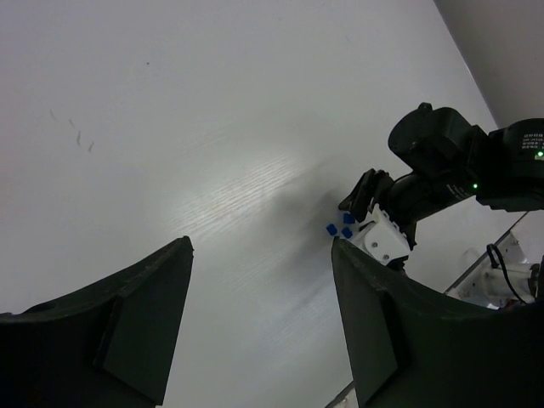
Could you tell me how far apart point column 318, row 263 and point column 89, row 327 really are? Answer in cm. Approx. 45cm.
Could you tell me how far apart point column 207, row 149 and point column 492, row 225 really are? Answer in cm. Approx. 58cm.
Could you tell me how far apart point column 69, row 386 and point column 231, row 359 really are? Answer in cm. Approx. 41cm.
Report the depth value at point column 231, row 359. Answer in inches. Approx. 17in.
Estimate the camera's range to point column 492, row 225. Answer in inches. Approx. 26in.
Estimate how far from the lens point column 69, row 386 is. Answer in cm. Approx. 7cm.
